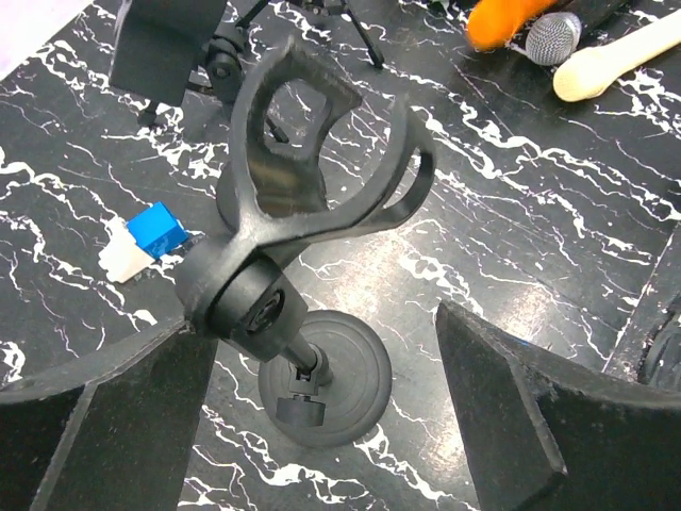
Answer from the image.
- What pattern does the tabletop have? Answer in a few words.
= Black marble with white veins
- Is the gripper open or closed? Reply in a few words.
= It is open
- Any idea how far the spot seen at (325, 319) is from the blue cube seen at (156, 229) in cm?
= 17.5
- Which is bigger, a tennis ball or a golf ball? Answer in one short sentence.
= A tennis ball is bigger than a golf ball.
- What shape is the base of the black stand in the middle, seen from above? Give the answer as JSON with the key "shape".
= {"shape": "round"}
